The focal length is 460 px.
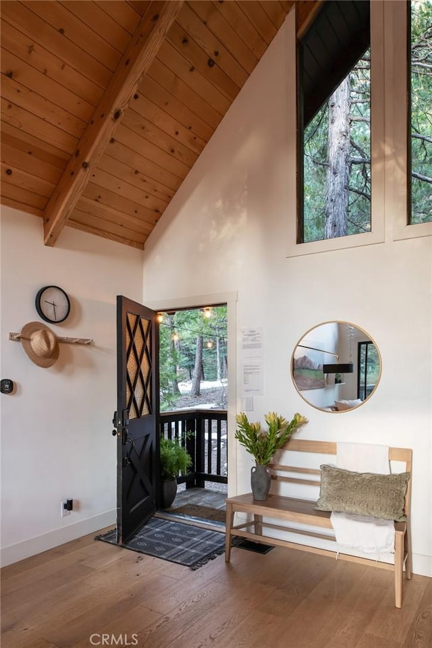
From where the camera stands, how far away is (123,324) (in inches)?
152

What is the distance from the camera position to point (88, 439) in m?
4.14

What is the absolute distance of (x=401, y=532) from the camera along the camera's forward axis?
110 inches

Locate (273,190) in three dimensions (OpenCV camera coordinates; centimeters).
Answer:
(51, -118, 406)

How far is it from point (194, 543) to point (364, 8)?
4.54 meters

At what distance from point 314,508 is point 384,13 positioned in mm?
3776

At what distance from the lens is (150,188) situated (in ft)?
14.6

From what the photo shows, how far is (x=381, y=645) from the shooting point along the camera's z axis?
237cm

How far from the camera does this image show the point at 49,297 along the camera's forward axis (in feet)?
12.7

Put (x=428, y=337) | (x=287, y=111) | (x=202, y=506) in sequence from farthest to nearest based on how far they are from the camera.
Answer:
(x=202, y=506)
(x=287, y=111)
(x=428, y=337)

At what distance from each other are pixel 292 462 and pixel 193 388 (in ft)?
16.5

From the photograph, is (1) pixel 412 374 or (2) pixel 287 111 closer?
(1) pixel 412 374

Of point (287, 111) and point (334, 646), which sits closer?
point (334, 646)

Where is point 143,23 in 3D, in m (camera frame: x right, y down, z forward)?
(-0.50, -2.06, 3.13)

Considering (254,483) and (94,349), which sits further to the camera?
(94,349)

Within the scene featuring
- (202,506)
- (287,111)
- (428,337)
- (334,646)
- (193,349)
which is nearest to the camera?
(334,646)

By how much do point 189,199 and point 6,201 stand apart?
173 cm

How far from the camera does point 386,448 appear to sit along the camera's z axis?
332cm

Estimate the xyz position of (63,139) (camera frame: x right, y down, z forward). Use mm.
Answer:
(-1176, -1421, 3514)

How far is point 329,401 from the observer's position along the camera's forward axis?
3631 millimetres

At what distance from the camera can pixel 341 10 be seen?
3840 mm

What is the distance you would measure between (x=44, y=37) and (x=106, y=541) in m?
3.77

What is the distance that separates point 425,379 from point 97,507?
119 inches
